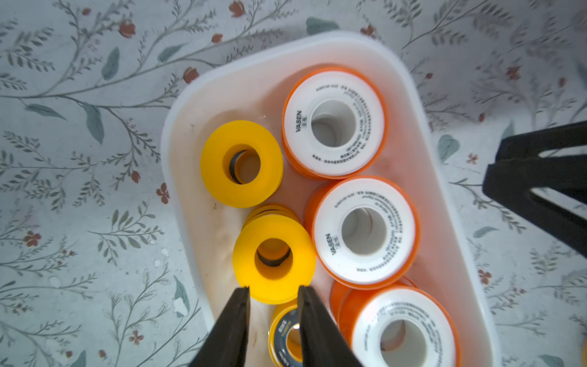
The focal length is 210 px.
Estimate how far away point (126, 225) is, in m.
0.182
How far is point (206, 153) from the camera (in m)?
0.137
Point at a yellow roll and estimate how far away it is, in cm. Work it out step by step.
Location: (241, 135)
Edges: (229, 122), (253, 205)
Apparent span = sqrt((253 - 229)**2 + (205 - 122)**2) = 86 px
Actual span ~ 5.5 cm
Depth = focal length * actual span / apparent span = 210 * 5.5 / 86 = 13.4 cm
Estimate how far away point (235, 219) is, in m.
0.173
